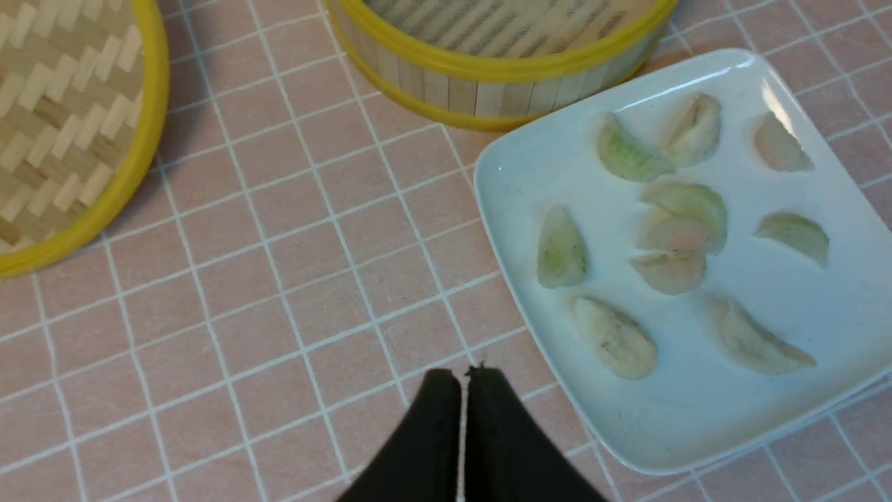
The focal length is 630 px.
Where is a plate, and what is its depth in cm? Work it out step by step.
Position in the image: (697, 411)
Endpoints: (620, 85), (781, 436)
Size in the image = sqrt((781 - 620)^2 + (436 - 85)^2) = 386 px
Actual size: about 24.1 cm
Distance = focal length * actual size / size in the image = 630 * 24.1 / 386 = 39.3 cm
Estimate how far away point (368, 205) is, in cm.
42.7
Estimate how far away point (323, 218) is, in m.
0.424
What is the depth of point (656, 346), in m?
0.387
